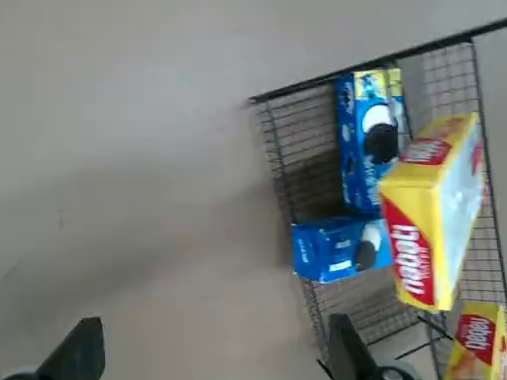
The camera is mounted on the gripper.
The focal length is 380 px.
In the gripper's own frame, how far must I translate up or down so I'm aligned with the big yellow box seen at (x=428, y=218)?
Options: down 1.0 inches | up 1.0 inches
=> up 1.0 inches
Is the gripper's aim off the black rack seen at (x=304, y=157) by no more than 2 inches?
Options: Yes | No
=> No
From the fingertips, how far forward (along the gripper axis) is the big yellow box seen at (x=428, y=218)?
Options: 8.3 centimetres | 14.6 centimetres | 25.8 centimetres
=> 8.3 centimetres
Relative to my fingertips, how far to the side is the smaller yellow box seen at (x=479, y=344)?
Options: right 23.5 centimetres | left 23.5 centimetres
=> right 23.5 centimetres
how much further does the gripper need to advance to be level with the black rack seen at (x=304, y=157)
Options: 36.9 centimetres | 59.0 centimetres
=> 36.9 centimetres
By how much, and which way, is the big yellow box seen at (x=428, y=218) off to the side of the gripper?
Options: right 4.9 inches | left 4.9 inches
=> right 4.9 inches
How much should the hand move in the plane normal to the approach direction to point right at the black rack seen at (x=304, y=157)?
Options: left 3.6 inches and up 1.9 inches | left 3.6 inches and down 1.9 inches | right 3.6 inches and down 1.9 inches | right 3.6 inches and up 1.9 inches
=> right 3.6 inches and up 1.9 inches
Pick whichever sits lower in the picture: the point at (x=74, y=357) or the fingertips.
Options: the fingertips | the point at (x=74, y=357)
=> the point at (x=74, y=357)
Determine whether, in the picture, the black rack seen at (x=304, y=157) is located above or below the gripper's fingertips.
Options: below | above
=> above
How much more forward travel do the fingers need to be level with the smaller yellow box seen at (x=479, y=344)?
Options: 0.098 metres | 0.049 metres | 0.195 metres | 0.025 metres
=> 0.195 metres
